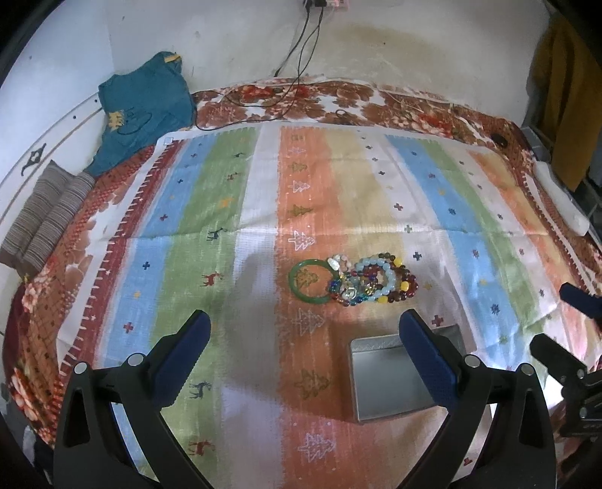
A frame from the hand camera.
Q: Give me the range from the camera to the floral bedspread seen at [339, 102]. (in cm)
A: 71.1 cm
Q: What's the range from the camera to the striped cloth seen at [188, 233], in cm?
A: 37.0 cm
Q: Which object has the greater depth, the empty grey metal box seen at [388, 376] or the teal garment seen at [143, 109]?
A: the teal garment
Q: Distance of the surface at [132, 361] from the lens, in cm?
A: 6.1 cm
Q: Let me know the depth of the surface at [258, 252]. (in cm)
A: 35.3 cm
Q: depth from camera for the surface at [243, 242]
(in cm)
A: 36.2 cm
